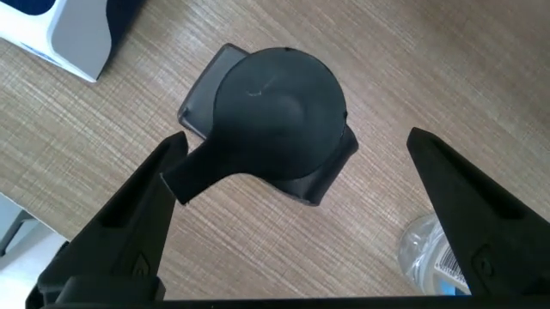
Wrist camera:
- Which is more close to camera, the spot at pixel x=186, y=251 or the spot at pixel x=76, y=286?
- Should be the spot at pixel x=76, y=286.
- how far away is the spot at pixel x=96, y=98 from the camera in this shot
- Somewhere near 19.3 cm.
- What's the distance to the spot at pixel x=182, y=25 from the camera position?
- It's roughly 19.9 cm from the lens.
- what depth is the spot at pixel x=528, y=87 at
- Somewhere near 22.8 cm.
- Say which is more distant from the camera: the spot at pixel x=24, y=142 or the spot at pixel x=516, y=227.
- That would be the spot at pixel x=24, y=142.
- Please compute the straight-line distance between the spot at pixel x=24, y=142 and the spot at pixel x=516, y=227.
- 25.9 cm
